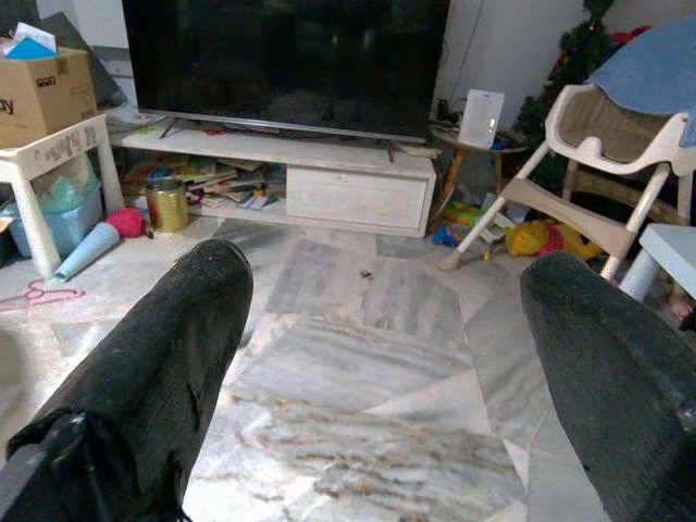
Q: Tell me the distance from the viewpoint to pixel [595, 154]. Answer in m.
A: I'd say 1.234 meters.
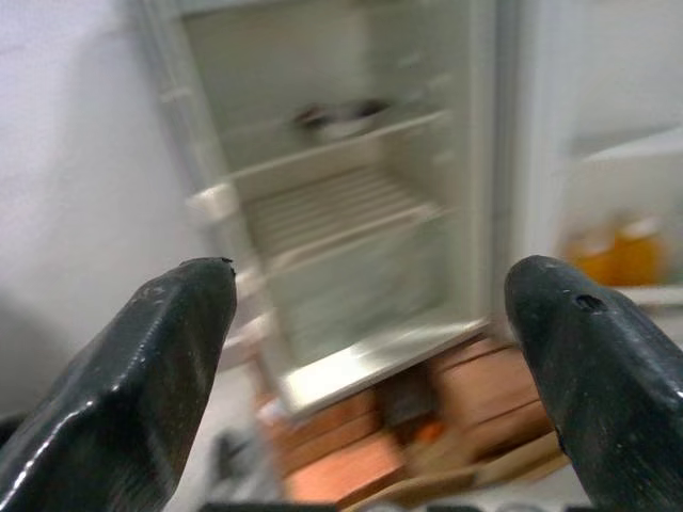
Q: Tell me the distance from the viewpoint to pixel [209, 309]. Answer in m.
A: I'd say 0.084 meters.
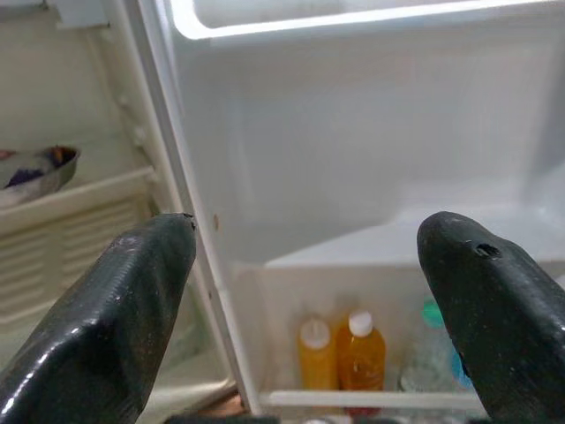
Q: Tell me the distance from the viewpoint to pixel [277, 323]. Answer in m.
A: I'd say 0.498 meters.
